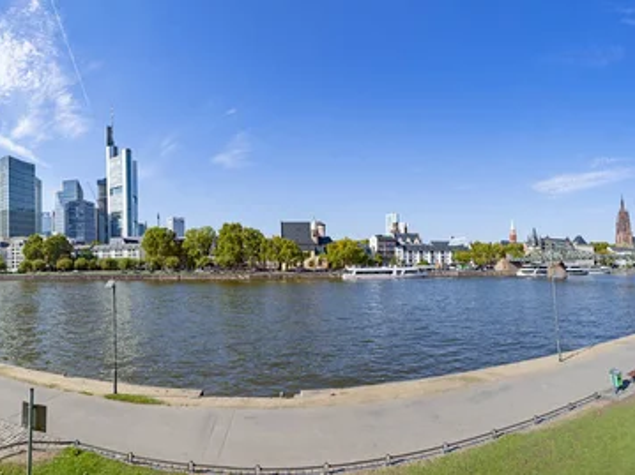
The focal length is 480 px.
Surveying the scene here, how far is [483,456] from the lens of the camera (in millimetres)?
12333

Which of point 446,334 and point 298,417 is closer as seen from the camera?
point 298,417

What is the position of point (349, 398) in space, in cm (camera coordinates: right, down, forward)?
(112, 600, 1791)

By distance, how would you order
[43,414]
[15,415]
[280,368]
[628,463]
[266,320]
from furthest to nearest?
[266,320], [280,368], [15,415], [628,463], [43,414]

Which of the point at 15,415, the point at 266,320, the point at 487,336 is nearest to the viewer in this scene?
the point at 15,415

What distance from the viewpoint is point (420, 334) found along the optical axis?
1638 inches

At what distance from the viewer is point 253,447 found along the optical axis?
1248cm

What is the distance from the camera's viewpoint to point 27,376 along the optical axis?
20156 millimetres

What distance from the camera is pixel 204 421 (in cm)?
1436

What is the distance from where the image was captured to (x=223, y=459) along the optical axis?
11.7 meters

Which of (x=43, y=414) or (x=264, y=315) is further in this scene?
(x=264, y=315)

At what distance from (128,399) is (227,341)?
20601 millimetres

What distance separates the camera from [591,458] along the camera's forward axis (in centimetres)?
1237

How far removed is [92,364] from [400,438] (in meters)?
22.9

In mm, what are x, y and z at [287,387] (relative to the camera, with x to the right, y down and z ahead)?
(-1603, 7679, 24267)

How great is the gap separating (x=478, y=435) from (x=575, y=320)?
151ft

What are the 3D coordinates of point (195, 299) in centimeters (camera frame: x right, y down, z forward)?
(-1964, 999, 7493)

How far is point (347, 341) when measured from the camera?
37.6 metres

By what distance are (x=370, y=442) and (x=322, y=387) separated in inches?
448

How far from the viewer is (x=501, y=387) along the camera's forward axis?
19.0 m

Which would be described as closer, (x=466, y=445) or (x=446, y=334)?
(x=466, y=445)

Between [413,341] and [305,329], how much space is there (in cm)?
1008

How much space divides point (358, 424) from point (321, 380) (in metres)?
11.5
